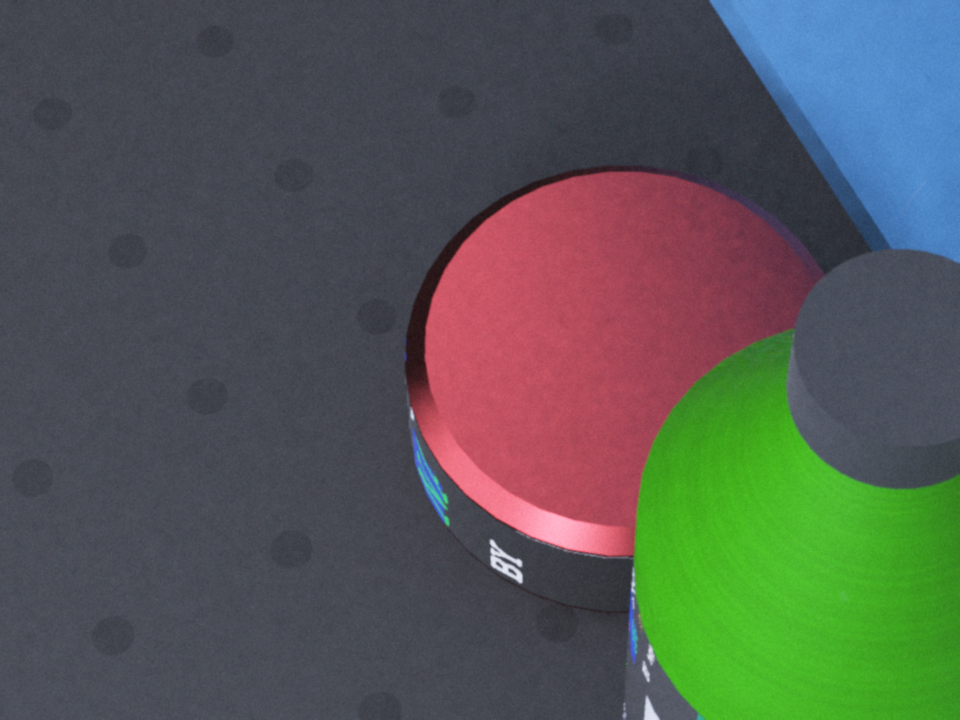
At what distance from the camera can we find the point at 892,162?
2.002 feet

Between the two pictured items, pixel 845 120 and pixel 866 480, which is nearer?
pixel 866 480

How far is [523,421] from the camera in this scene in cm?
55.6

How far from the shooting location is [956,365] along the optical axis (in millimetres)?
393

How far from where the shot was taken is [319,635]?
22.60 inches

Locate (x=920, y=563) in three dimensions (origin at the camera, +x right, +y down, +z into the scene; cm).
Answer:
(6.1, 2.8, 41.2)

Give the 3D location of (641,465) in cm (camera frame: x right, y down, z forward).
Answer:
(3.0, 2.0, 55.1)

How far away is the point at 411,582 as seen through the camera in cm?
57.9

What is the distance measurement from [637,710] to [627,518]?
67mm

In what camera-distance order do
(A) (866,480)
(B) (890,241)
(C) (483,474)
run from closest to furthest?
(A) (866,480) < (C) (483,474) < (B) (890,241)

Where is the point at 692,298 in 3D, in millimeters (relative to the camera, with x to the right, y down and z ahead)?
(41, -12, 568)

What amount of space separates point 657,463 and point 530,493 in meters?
0.106

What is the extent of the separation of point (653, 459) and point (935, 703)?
5.7 centimetres

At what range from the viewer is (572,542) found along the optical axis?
21.55 inches

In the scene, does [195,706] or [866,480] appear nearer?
[866,480]

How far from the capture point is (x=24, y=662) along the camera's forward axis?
1.879 feet

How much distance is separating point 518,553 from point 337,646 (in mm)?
42

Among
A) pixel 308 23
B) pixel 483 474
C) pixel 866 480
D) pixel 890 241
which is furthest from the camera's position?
pixel 308 23

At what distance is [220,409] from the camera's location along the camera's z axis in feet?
1.961

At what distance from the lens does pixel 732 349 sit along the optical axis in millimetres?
562

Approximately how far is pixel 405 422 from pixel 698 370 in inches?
2.65

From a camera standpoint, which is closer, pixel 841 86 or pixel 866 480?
pixel 866 480

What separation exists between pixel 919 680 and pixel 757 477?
0.124ft
